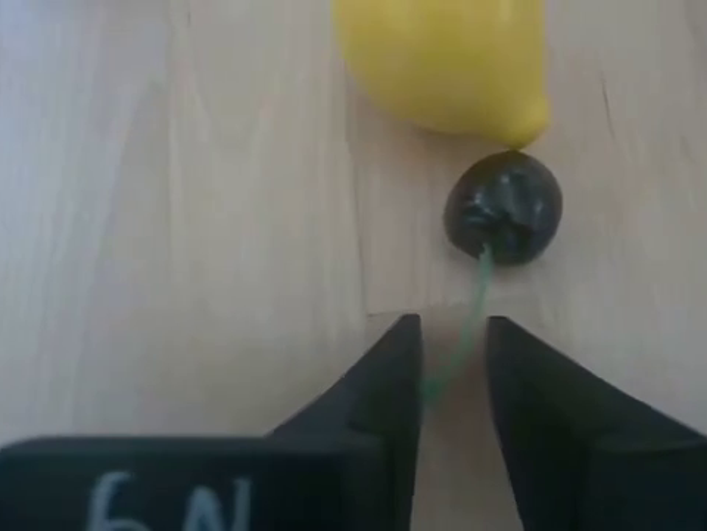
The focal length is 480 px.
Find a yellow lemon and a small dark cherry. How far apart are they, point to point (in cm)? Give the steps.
Yellow lemon: pixel (444, 58), depth ≈ 8.9 cm
Small dark cherry: pixel (503, 208), depth ≈ 9.9 cm
Difference across the image ≈ 3.0 cm
Depth difference = 9.9 − 8.9 = 1.0 cm
Total distance = √(difference across the image² + depth difference²) = √(3.0² + 1.0²) = 3.2 cm
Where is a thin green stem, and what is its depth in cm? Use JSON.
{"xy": [477, 303], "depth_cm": 10.7}
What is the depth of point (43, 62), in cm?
12.2
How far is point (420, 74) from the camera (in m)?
0.092
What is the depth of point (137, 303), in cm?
10.9
